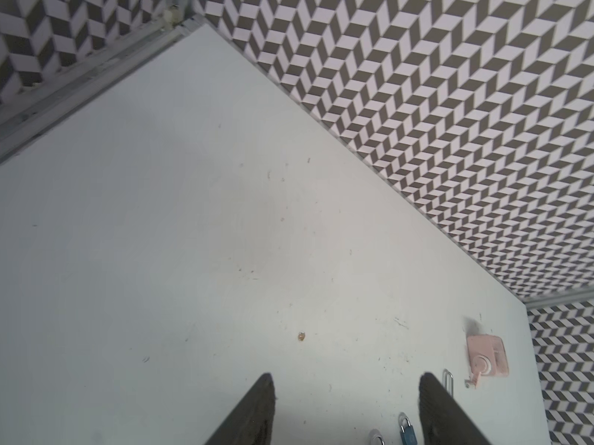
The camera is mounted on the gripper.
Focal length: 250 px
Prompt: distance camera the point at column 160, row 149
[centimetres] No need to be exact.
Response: The point at column 160, row 149 sits about 35 centimetres away.

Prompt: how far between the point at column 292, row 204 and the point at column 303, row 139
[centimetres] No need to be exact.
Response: Looks like 14 centimetres.

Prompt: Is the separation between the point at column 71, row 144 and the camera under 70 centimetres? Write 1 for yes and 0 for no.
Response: 1

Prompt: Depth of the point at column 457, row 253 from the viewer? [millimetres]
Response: 602 millimetres from the camera.

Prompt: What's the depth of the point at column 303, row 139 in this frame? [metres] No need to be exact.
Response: The depth is 0.48 metres.

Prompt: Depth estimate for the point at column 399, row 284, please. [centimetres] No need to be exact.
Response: Its depth is about 45 centimetres.

